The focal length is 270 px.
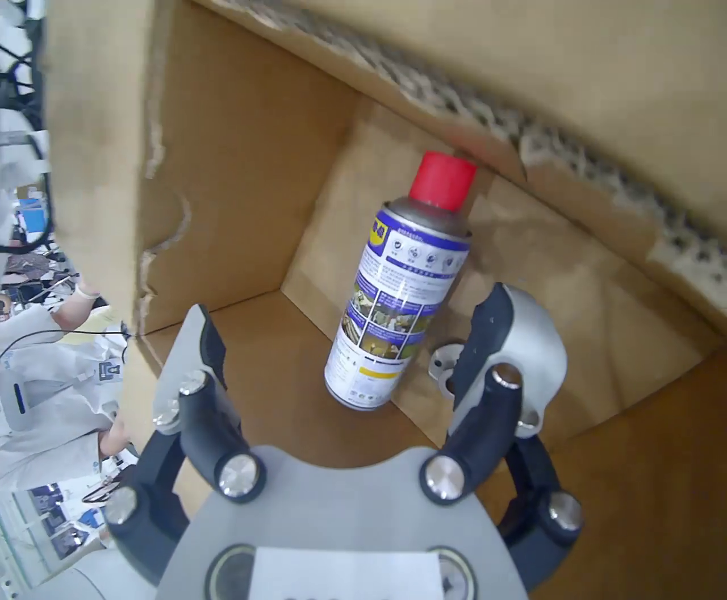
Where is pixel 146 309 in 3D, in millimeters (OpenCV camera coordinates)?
(-152, 16, 197)

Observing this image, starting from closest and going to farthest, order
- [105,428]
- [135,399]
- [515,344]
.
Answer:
[515,344] < [135,399] < [105,428]

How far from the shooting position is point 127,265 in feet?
0.57

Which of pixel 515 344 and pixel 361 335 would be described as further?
pixel 361 335

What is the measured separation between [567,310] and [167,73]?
0.848ft

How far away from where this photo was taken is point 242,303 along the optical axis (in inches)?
11.19

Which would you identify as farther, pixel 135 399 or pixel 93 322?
pixel 93 322

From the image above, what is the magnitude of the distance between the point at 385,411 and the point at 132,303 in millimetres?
232

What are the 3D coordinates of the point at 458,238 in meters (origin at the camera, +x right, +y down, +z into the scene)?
(0.061, -0.028, 0.153)

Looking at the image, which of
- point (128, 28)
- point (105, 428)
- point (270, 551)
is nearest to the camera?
point (270, 551)

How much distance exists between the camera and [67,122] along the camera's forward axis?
0.493 feet

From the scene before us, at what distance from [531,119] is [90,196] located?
0.773 feet

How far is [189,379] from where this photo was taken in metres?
0.08

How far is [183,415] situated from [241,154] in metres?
0.16

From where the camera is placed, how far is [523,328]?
0.08m

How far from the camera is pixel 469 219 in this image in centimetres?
19.1

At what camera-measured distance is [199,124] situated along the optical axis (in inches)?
5.54

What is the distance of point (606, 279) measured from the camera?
154 mm

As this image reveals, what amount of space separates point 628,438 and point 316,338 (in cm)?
25.8

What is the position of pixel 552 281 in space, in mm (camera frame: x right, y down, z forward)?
(133, -4, 171)

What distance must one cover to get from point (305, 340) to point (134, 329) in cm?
14.6

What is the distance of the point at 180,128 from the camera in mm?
135

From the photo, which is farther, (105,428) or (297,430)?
(105,428)
